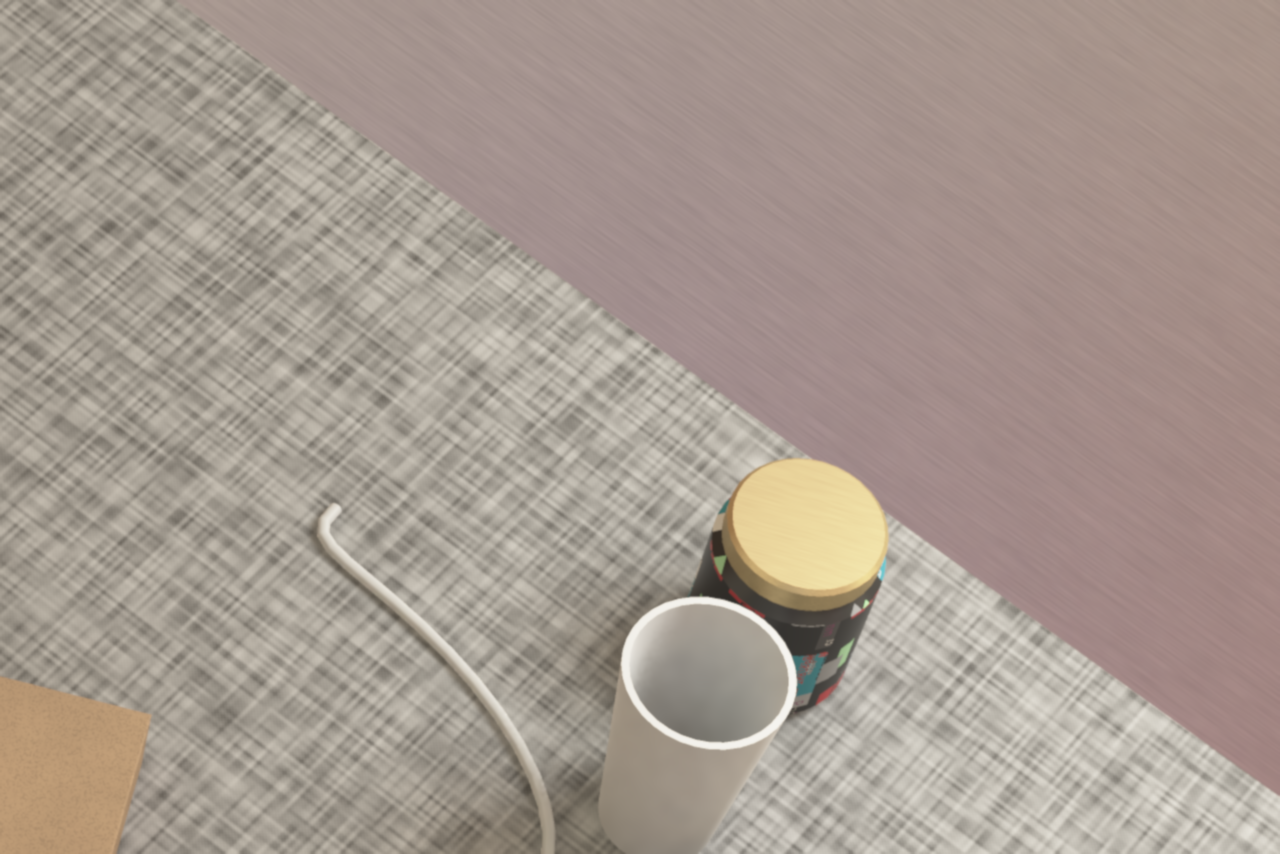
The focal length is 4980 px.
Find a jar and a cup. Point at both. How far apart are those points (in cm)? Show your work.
Jar: pixel (800, 563), depth ≈ 203.3 cm
Cup: pixel (696, 696), depth ≈ 204.1 cm
Offset in the image plane ≈ 6.9 cm
Depth offset = 204.1 − 203.3 = 0.8 cm
Distance = √(offset in the image plane² + depth offset²) = √(6.9² + 0.8²) = 6.9 cm
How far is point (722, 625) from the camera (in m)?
2.005
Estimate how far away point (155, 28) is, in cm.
225.3
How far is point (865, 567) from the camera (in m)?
2.038
